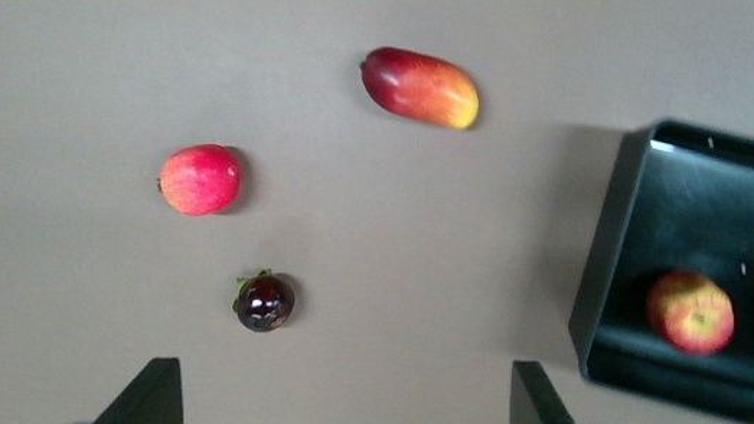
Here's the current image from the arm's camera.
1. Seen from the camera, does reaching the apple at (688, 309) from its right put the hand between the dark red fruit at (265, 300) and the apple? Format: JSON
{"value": "no"}
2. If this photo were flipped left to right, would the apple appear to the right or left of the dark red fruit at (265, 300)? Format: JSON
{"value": "left"}
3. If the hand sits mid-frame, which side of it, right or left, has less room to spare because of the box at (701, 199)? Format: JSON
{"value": "right"}
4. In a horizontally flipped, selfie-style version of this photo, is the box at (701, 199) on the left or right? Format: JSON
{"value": "left"}
